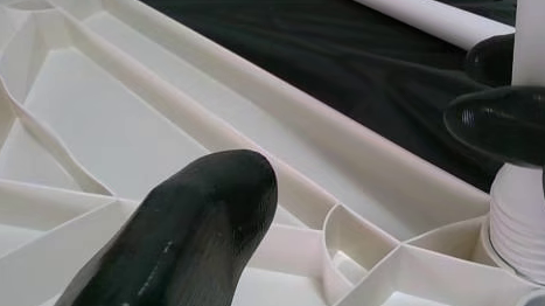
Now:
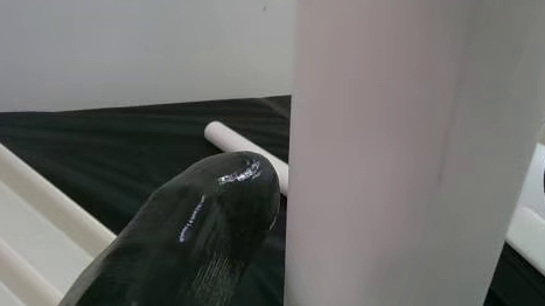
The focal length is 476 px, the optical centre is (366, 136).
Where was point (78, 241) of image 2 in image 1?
[207, 74]
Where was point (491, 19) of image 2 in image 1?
out of view
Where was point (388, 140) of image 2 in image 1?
out of view
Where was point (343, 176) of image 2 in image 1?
out of view
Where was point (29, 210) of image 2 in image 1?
[165, 55]
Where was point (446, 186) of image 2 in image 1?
out of view
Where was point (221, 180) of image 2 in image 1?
on the gripper
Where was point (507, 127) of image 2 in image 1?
out of view
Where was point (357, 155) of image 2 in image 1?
out of view
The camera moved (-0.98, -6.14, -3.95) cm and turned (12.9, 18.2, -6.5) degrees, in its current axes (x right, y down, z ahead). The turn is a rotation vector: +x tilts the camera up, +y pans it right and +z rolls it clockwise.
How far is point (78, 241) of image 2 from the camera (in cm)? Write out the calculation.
Same point in image 1: (207, 74)
Lens distortion: small
Without the rotation = (207, 74) rotated by (-12.9, -18.2, 6.5) degrees = (18, 151)
Disparity in y = 151 − 241 = -90 px
Pixels from centre = 151 − 136 = 15 px
Depth = (focal length × move down − pixels from centre × move ahead) ÷ disparity = (476 × (-6.14) − 15 × (-3.95)) ÷ (-90) = (-2922.64 − (-59.25)) ÷ (-90) = -2863.39 ÷ (-90) = 31.8 cm
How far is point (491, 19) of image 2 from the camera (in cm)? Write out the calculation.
Same point in image 1: out of view, so can't triangulate
Depth ≈ 6.0 cm
